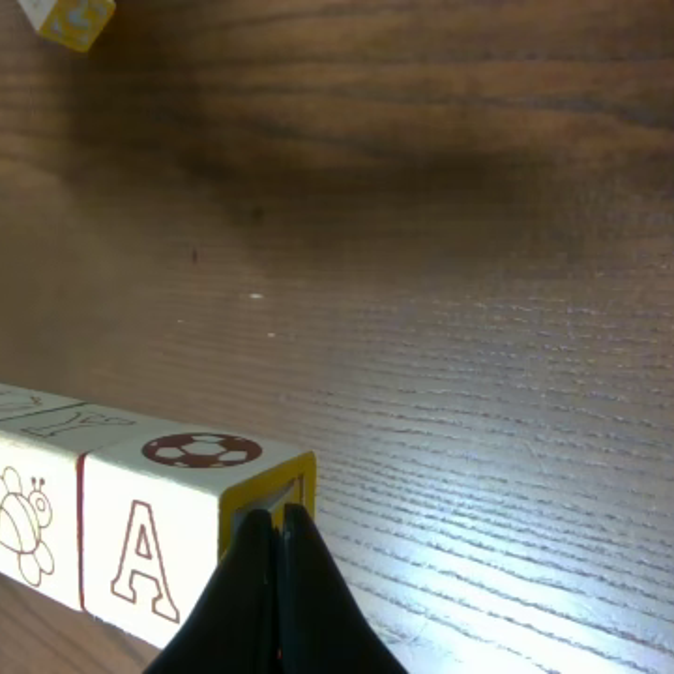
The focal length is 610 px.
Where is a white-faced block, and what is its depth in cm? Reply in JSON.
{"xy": [36, 446], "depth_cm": 11.5}
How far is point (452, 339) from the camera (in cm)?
21.1
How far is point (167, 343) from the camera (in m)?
0.285
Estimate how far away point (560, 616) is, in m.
0.197
